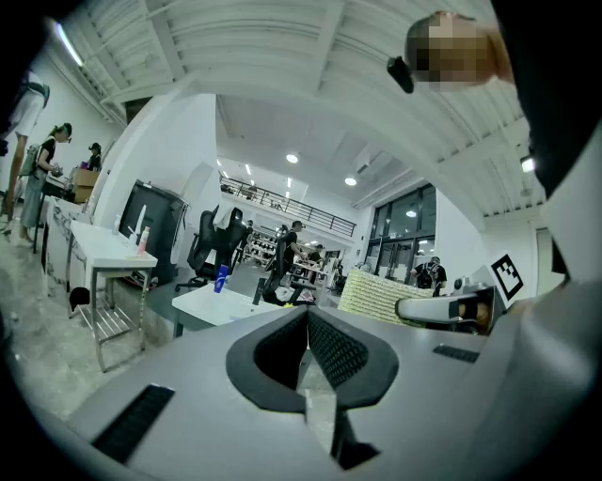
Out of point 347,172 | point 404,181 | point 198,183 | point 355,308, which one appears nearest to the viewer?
point 355,308

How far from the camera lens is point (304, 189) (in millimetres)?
6736

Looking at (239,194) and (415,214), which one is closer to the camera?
(415,214)

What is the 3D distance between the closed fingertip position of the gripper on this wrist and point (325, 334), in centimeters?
3.0

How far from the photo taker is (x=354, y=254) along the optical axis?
6.405m

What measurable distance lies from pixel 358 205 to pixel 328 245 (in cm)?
254.5

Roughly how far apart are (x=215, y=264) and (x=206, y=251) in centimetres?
17.8

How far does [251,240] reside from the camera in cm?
596.7

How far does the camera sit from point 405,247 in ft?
13.654

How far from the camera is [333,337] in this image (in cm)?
7.7

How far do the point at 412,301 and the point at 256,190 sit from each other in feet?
23.173

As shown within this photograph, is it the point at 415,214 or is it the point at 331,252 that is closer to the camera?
the point at 415,214

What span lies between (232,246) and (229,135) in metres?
5.502

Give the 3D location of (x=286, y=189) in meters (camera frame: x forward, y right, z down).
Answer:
(6.631, -0.875, -2.379)

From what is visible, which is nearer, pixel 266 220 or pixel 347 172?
pixel 347 172

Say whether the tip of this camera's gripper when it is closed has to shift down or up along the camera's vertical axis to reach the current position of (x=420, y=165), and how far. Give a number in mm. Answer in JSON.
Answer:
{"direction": "up", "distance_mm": 967}

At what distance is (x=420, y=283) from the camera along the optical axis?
1.894 m

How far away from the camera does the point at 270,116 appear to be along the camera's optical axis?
11.830ft

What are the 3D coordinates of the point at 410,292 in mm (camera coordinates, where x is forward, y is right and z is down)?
(165, 149, 77)

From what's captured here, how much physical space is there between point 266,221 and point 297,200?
1808 mm

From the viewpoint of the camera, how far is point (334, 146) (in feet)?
13.835

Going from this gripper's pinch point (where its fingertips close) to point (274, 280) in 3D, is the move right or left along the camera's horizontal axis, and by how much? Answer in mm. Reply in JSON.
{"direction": "left", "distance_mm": 309}

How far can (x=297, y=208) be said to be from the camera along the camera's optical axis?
6563 mm

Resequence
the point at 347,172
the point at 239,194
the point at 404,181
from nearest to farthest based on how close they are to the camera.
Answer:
the point at 404,181, the point at 347,172, the point at 239,194

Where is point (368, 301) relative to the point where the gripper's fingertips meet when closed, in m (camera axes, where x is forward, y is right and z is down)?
(0.065, 0.079, 0.033)

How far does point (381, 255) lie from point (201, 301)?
5.771 m

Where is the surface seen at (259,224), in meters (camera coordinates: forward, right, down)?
(6.277, -2.067, -0.605)
